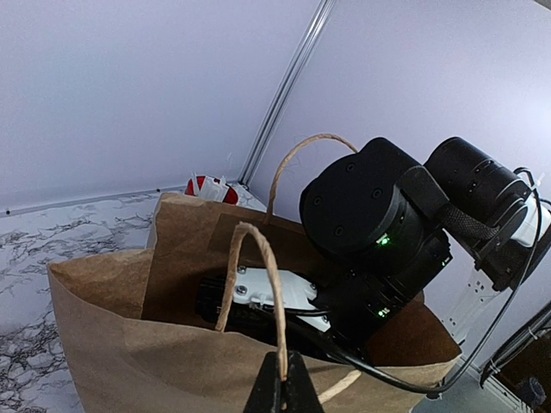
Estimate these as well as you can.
Give the depth of the spot at pixel (150, 205) relative to the camera. Report lengths in millimeters. Answer in JSON. Answer: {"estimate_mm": 672}
Compared with the spot at pixel (398, 339), is the spot at pixel (413, 127) farther from the camera? Answer in JSON. Answer: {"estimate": true}
From the viewpoint of this shot, is the spot at pixel (121, 380) under 60 mm away? Answer in JSON. Answer: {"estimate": false}
Estimate the distance that separates the spot at pixel (413, 127) and the spot at pixel (136, 174). Report lengths in millimeters. Answer in JSON. Answer: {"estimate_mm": 731}
How big is the depth gap between the spot at pixel (136, 174) and the spot at pixel (521, 269)? Report lengths in millimeters. Answer in JSON. Answer: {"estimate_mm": 387}
How far off is the spot at pixel (121, 380) from the spot at pixel (398, 339)? Report lengths in millimeters. Answer in JSON. Answer: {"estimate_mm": 231}
In this picture, how far from the camera is the spot at pixel (108, 29)? Report lengths in millimeters. Answer in JSON. Answer: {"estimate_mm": 411}
